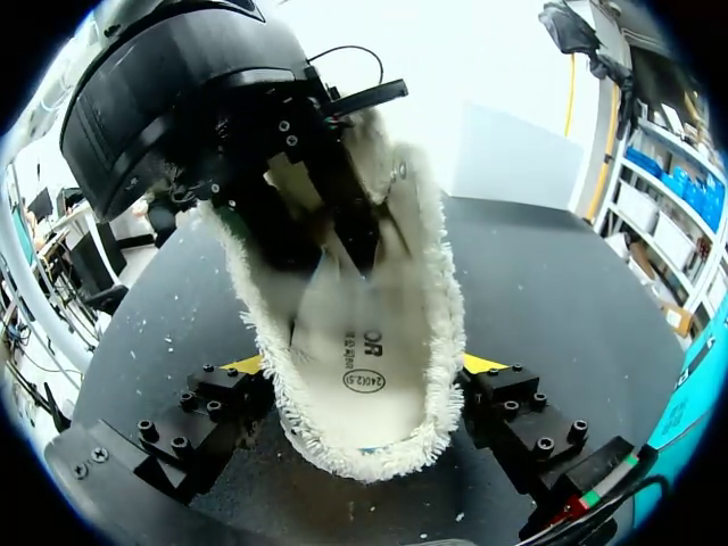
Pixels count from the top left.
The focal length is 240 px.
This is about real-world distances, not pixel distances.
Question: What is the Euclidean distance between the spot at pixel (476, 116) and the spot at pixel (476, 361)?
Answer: 30.2 cm

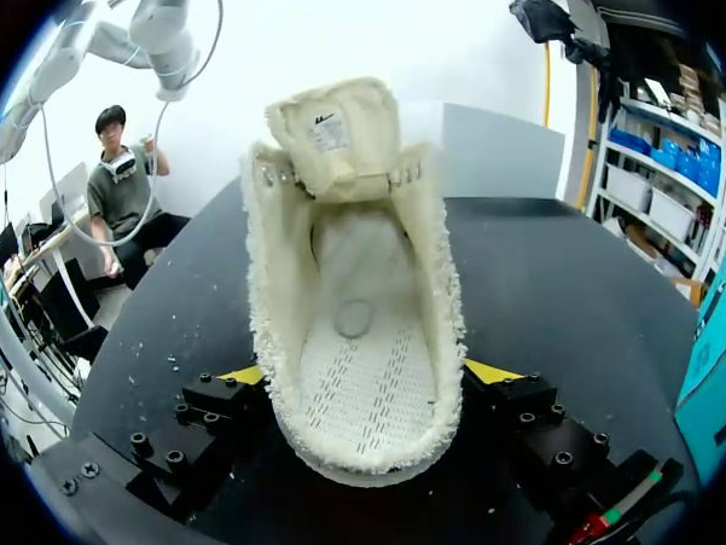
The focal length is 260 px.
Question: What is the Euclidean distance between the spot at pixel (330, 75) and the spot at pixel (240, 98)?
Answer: 54.4 cm

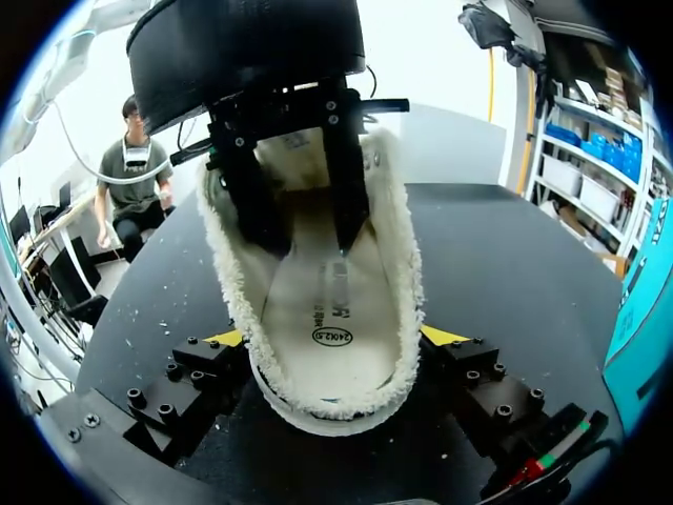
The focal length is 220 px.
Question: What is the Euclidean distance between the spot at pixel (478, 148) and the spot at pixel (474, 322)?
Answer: 38.3 cm

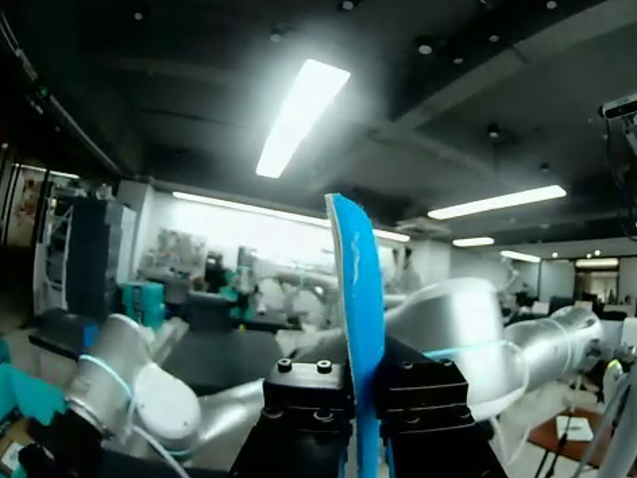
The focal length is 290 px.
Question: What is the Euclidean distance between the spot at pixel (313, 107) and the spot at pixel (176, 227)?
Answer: 530.5 cm

